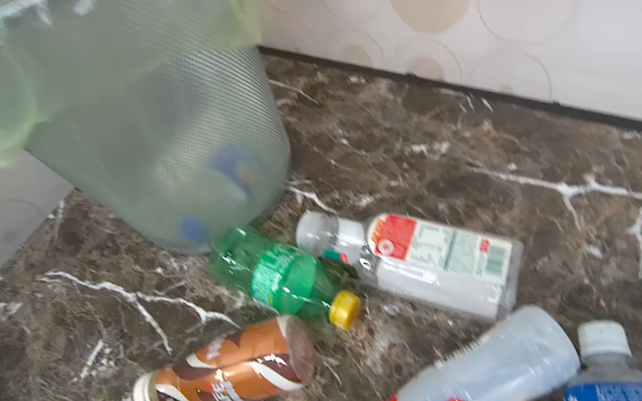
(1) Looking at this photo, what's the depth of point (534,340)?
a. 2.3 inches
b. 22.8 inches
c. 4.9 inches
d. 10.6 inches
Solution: d
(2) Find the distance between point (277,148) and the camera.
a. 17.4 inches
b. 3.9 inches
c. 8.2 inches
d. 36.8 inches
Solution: a
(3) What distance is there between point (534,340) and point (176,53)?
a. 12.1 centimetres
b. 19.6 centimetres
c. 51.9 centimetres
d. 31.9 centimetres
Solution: d
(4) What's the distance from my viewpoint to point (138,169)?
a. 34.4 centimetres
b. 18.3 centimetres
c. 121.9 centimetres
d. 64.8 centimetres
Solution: a
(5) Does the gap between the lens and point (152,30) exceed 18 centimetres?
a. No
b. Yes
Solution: b
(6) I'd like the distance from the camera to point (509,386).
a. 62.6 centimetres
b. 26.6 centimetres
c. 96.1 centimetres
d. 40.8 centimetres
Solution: b
